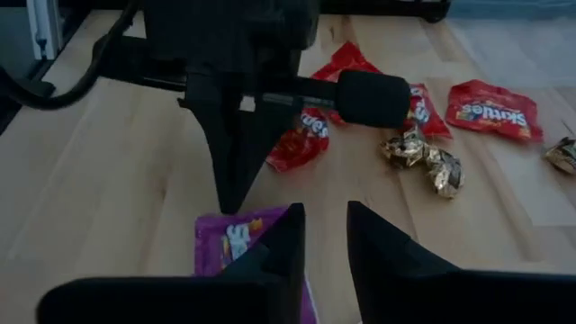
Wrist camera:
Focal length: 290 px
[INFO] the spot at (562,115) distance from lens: 29.2 cm
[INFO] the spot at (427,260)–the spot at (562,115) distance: 34.3 cm
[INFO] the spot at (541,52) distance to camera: 35.7 cm
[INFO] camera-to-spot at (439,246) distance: 20.6 cm
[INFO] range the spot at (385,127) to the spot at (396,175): 9.8 cm
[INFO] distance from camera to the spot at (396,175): 24.0 cm
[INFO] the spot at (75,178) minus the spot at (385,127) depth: 7.0 cm
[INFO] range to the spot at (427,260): 6.3 cm
